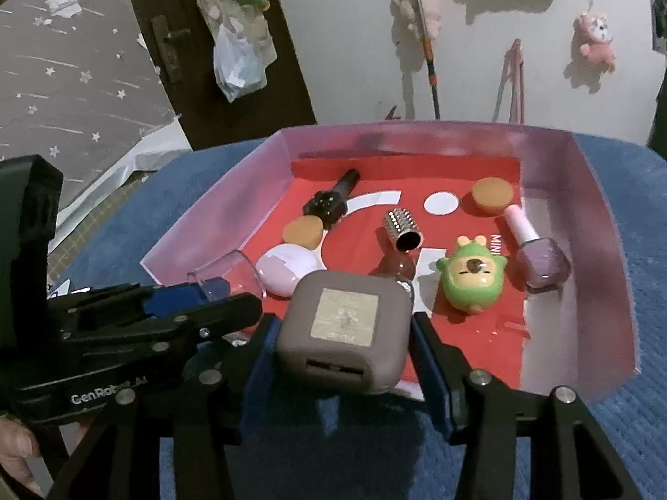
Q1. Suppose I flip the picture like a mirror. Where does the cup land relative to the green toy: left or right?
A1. Right

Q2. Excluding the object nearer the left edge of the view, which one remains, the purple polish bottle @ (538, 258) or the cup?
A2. The purple polish bottle

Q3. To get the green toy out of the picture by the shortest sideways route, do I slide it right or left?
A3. Right

